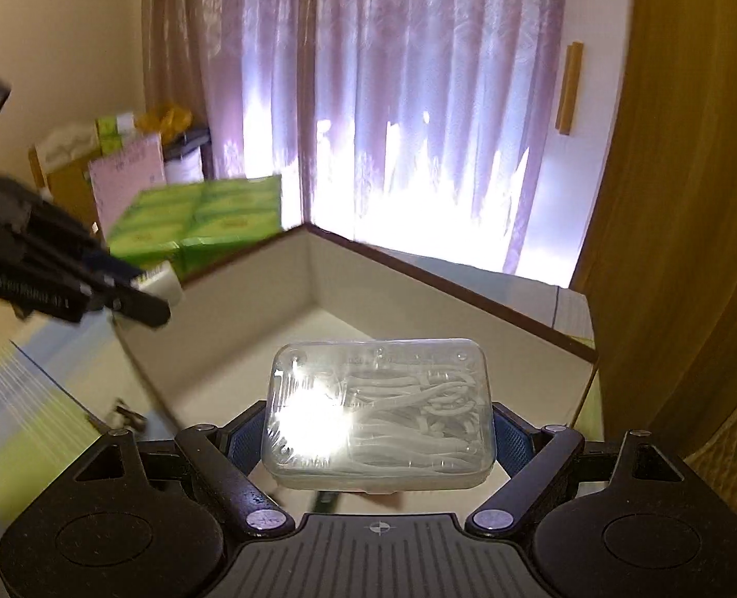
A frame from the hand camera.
camera to pixel column 371, row 218 distance pls
Roughly is fine. Don't use digits.
Answer:
One thousand five hundred twenty-two millimetres
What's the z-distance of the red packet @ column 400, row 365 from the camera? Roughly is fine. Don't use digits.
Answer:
Can't see any red packet
What depth does the camera see the box @ column 432, row 294 at? Roughly is fine. Don't use digits.
Answer:
Three hundred fifty millimetres
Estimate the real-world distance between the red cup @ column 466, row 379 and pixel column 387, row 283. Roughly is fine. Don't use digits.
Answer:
Can't see any red cup
